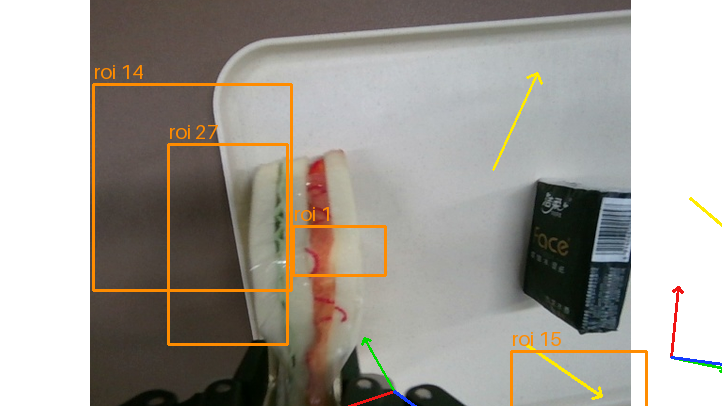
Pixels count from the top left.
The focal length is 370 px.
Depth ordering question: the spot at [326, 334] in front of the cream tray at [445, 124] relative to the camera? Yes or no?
yes
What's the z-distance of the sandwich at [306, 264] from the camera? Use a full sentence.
The camera is separated from the sandwich at [306, 264] by 14.0 centimetres.
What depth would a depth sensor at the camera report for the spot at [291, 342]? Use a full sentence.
Along the camera's viewing axis, the spot at [291, 342] is 13.1 centimetres out.
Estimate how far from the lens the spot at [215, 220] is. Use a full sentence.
The spot at [215, 220] appears at a camera distance of 20.7 centimetres.
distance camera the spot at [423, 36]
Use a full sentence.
The spot at [423, 36] has a depth from the camera of 20.5 centimetres.
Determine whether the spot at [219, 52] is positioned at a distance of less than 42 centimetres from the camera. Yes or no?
yes
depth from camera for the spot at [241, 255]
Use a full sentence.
By my estimate, the spot at [241, 255] is 21.0 centimetres from the camera.
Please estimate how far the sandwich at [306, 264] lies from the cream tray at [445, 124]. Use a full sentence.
The straight-line distance between the sandwich at [306, 264] and the cream tray at [445, 124] is 12.3 centimetres.
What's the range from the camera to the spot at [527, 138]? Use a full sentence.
From where the picture was taken, the spot at [527, 138] is about 22.2 centimetres away.
